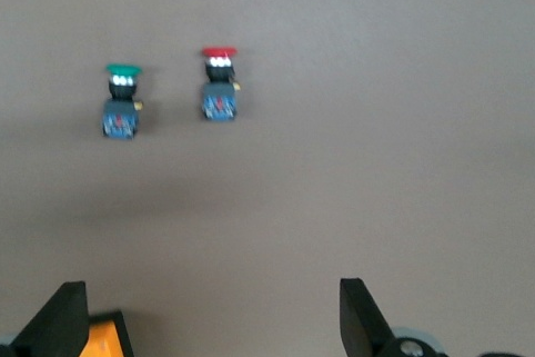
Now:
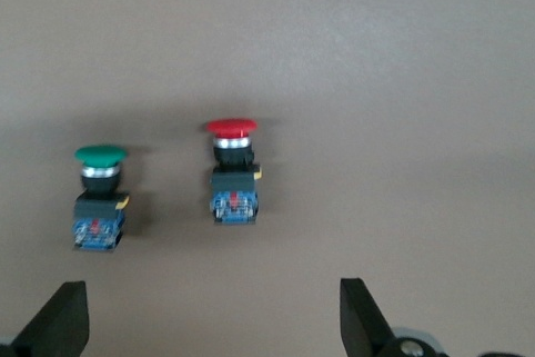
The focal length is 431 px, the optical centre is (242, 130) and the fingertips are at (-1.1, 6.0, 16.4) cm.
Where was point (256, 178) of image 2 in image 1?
[236, 89]
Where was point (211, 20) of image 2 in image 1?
out of view
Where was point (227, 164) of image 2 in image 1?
[215, 78]
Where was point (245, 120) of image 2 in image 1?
[229, 47]
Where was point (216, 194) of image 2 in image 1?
[207, 97]
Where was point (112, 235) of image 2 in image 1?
[131, 127]
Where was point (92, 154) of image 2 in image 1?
[118, 68]
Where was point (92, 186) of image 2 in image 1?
[117, 92]
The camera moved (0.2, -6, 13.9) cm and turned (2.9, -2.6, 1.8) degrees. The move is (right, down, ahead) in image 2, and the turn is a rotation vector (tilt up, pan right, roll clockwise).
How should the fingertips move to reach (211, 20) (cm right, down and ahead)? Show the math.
Same point in image 1: out of view, so can't triangulate
Depth ≈ 34.3 cm
Right of the camera = (x − centre x) × depth / focal length = (211 − 242) × 34.3 / 431 = -2.5 cm
Down from the camera = (y − centre y) × depth / focal length = (20 − 130) × 34.3 / 431 = -8.8 cm
From the fingertips = (right, down, depth) − fingertips = (-2.5, -8.8, 34.3) − (-1.1, 6.0, 16.4) = (-1.4, -14.8, 17.9) cm
Would closing now pinch that exact spot? no
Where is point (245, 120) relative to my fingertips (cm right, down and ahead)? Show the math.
Same point in image 1: (229, 47)
Lens distortion: small
With the camera's turn undone = (229, 47) rotated by (-2.9, 2.6, -1.8) degrees = (246, 70)
Shift in y = 70 − 120 = -50 px
Pixels from centre = 70 − 130 = -60 px
Depth = (focal length × move down − pixels from centre × move ahead) / shift = (431 × (-6) − (-60) × 13.9) / (-50) = (-2586 − (-834)) / (-50) = -1752 / (-50) = 35.0 cm
Right of the camera = (x − centre x) × depth / focal length = (245 − 242) × 35.0 / 431 = 0.2 cm
Down from the camera = (y − centre y) × depth / focal length = (120 − 130) × 35.0 / 431 = -0.8 cm
From the fingertips = (right, down, depth) − fingertips = (0.2, -0.8, 35.0) − (-1.1, 6.0, 16.4) = (1.3, -6.8, 18.6) cm
Would closing now pinch that exact spot? no
